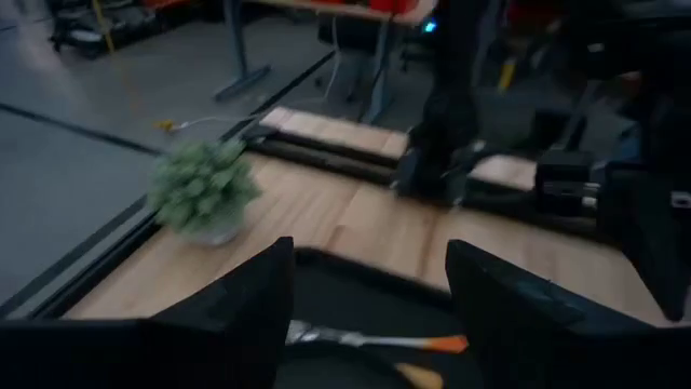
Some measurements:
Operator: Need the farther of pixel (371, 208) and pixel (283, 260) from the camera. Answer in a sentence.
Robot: The more distant is pixel (371, 208).
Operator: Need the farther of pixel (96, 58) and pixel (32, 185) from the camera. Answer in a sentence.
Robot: The more distant is pixel (96, 58).
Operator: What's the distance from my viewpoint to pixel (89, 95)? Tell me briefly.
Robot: Maybe 2.73 meters.
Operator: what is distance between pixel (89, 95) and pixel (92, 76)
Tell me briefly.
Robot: About 0.41 meters, straight-line.
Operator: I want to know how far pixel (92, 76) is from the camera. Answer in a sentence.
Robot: Its depth is about 3.00 meters.
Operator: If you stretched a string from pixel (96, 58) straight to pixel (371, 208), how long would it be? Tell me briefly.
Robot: approx 3.87 meters
